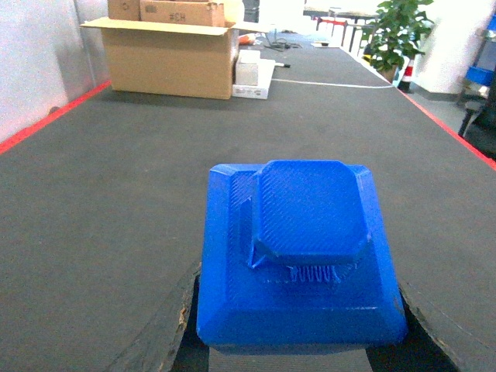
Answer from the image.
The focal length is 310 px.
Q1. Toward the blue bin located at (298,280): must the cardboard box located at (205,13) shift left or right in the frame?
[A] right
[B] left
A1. [A] right

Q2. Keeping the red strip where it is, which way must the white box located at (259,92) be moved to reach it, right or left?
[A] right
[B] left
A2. [B] left

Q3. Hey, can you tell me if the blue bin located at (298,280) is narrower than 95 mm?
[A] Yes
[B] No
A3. [A] Yes

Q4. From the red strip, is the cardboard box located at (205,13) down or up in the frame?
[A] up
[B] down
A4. [A] up

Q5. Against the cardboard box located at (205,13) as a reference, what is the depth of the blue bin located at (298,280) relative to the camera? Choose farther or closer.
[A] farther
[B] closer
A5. [B] closer

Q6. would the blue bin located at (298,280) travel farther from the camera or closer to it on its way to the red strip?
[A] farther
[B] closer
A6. [A] farther

